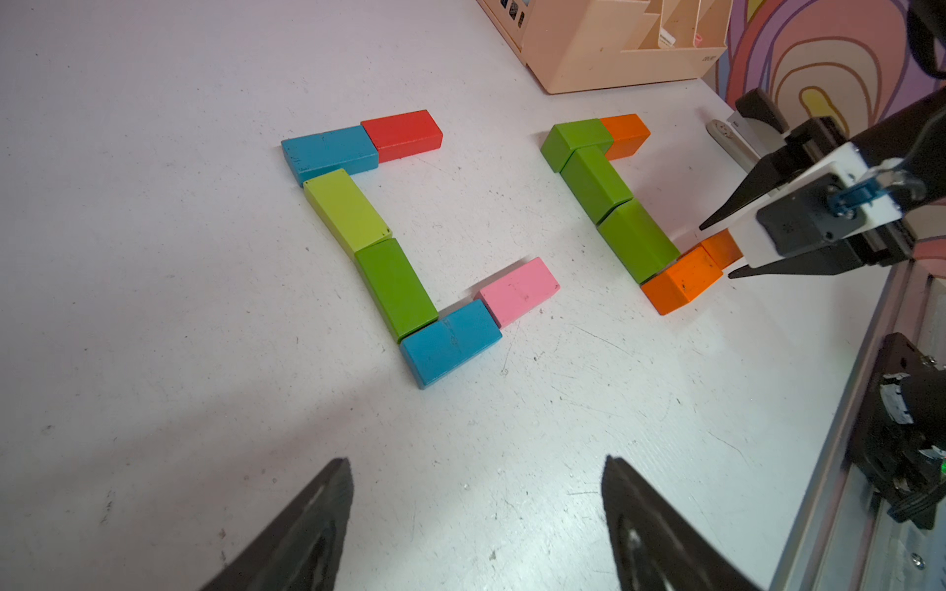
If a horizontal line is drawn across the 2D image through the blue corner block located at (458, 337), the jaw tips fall below it.
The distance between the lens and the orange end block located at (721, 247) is 29.2 centimetres.
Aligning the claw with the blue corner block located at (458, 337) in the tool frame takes 1.0 centimetres to the left and 3.0 centimetres down.
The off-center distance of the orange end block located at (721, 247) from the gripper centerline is 21.8 centimetres to the right.
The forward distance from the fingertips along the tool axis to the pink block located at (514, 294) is 14.4 centimetres.
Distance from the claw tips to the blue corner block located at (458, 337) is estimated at 11.4 centimetres.
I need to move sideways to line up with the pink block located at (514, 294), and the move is 2.8 centimetres to the right.
